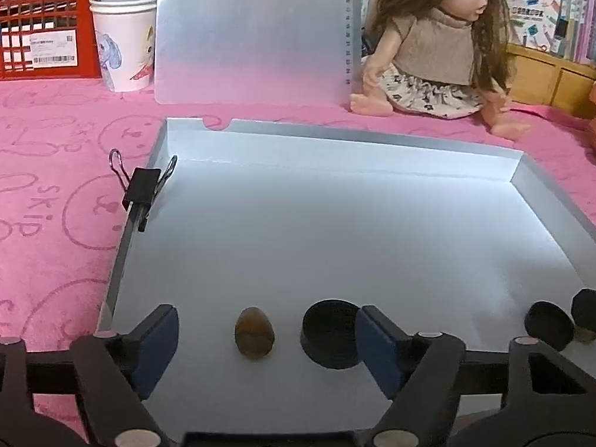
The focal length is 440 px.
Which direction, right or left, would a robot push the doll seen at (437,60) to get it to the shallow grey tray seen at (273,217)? Left.
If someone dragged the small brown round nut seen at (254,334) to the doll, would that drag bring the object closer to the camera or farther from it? Farther.
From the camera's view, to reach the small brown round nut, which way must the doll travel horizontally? Left.
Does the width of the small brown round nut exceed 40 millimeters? No.
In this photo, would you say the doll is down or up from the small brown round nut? Up.
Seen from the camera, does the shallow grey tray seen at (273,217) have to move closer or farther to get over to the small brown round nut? Closer.
